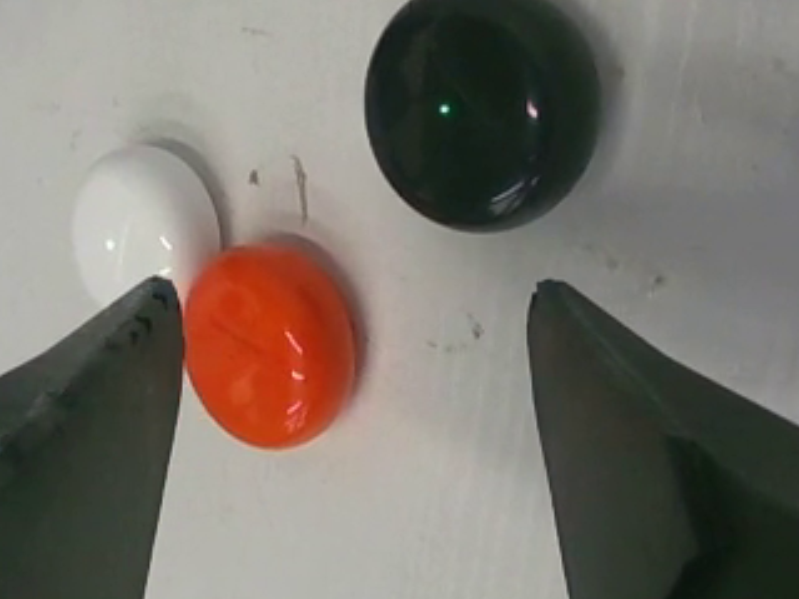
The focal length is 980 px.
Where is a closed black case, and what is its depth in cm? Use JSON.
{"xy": [483, 103], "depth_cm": 17.6}
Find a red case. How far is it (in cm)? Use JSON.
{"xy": [273, 340], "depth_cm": 22.0}
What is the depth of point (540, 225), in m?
0.194
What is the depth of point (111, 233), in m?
0.251
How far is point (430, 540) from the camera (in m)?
0.222
